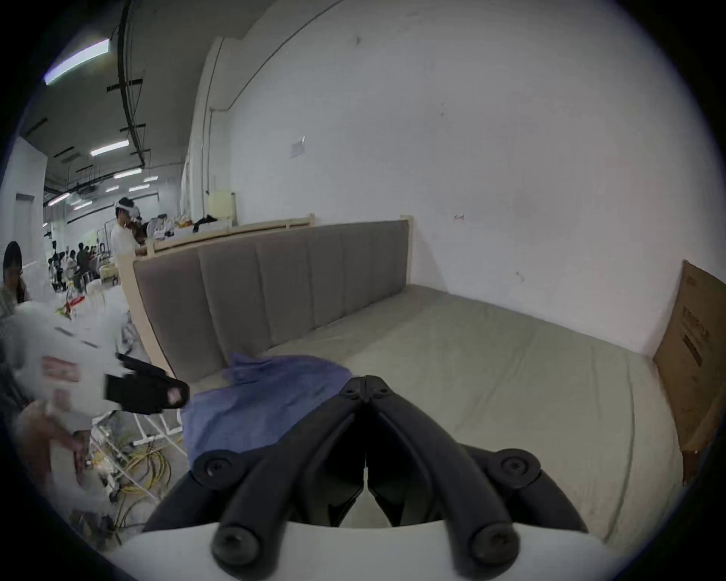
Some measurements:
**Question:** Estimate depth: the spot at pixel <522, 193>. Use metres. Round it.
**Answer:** 0.69

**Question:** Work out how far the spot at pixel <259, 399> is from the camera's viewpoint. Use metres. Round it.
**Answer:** 0.42

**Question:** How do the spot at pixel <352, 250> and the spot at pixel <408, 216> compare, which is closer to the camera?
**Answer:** spot at pixel <352, 250>

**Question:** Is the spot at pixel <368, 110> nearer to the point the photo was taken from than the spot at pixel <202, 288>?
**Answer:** nope

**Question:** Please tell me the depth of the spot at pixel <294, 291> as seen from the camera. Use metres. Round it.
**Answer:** 0.66

